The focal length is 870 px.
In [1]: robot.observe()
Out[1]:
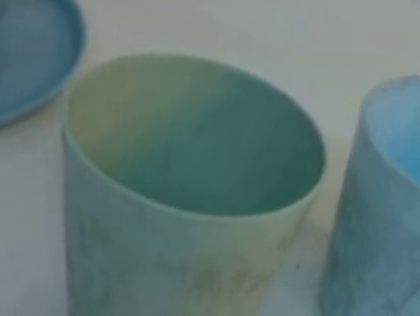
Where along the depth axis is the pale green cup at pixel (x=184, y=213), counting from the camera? Roughly 22.5 centimeters
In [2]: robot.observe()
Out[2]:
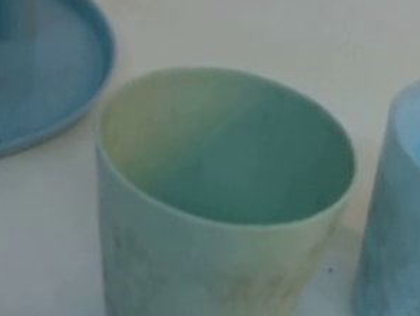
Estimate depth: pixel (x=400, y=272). Roughly 28.8 centimeters
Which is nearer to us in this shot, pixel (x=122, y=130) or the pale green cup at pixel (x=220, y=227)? The pale green cup at pixel (x=220, y=227)
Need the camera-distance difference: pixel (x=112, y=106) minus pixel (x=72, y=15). Roughly -20.0 centimeters
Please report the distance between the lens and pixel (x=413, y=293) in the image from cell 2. Roughly 29.0 centimeters
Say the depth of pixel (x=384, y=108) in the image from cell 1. Roughly 30.5 centimeters
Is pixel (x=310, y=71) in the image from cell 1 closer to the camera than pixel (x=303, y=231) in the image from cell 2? Nope
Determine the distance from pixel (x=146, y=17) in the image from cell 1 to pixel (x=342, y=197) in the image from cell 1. Roughly 21.2 centimeters
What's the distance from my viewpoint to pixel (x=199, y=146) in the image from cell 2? Roughly 29.5 centimeters
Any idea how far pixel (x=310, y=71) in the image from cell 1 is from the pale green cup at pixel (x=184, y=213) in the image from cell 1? Roughly 26.0 centimeters
